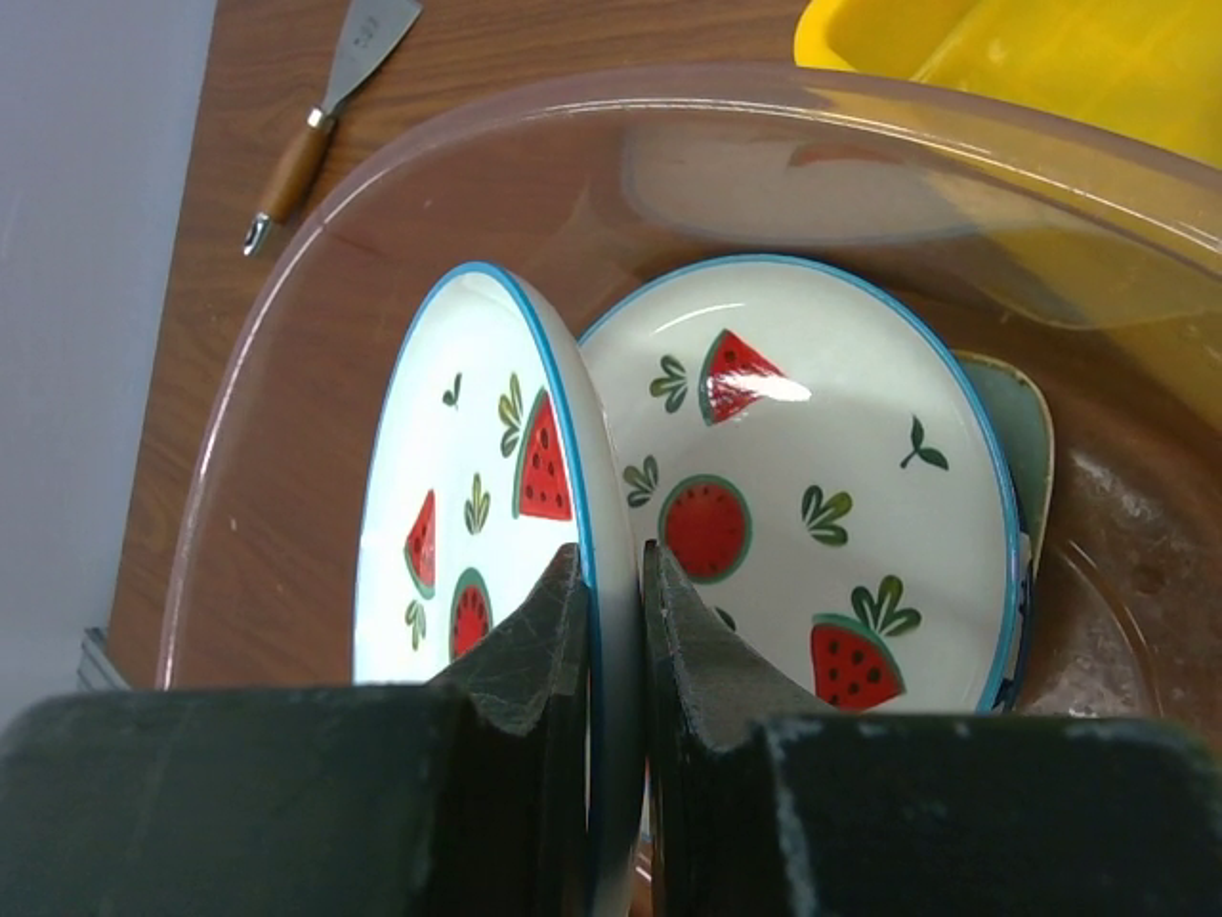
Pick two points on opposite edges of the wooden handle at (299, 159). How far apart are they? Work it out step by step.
Real size ≈ 8.6 cm
Endpoints: (271, 218), (323, 113)
Size in the image = sqrt((323 - 271)^2 + (218 - 113)^2) = 117 px
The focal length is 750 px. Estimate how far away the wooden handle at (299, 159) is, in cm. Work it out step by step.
Depth = focal length * real size / size in the image = 750 * 8.6 / 117 = 55.1 cm
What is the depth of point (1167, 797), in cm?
3.1
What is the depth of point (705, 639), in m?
0.09
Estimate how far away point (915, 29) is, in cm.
27.0
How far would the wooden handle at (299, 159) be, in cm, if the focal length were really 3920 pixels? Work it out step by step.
Depth = focal length * real size / size in the image = 3920 * 8.6 / 117 = 288.1 cm
